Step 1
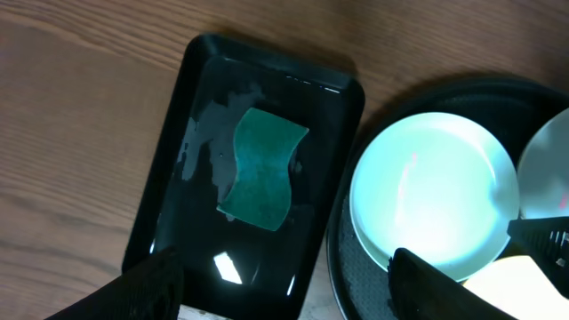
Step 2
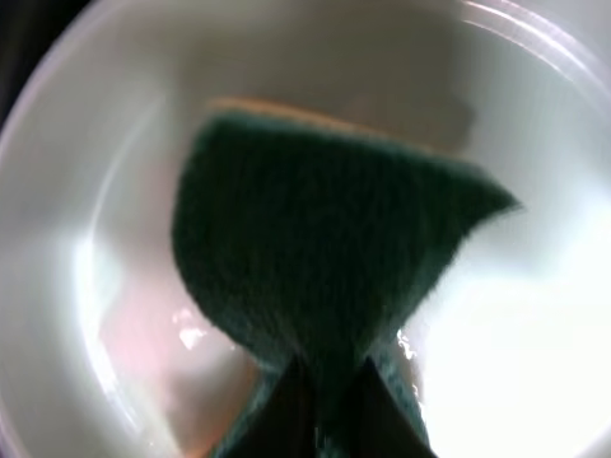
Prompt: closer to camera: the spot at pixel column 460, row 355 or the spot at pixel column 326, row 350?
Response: The spot at pixel column 326, row 350

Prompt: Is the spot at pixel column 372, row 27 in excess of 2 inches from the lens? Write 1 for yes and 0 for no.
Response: 1

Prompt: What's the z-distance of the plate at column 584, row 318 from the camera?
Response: Approximately 4.3 inches

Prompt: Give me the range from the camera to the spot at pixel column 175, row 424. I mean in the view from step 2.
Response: Approximately 4.7 inches

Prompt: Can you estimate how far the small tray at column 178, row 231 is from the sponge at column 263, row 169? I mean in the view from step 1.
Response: Approximately 5.0 inches

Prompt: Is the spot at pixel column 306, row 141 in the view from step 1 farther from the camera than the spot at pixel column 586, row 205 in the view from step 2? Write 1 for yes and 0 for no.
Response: 1

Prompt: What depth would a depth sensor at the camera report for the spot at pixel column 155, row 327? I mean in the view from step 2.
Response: Approximately 4.5 inches

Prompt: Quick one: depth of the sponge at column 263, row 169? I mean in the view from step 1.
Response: Approximately 11.7 inches

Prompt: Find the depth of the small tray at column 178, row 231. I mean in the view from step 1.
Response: Approximately 12.9 inches

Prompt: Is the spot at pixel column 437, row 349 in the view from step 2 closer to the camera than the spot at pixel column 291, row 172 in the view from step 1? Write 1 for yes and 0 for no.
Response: 1

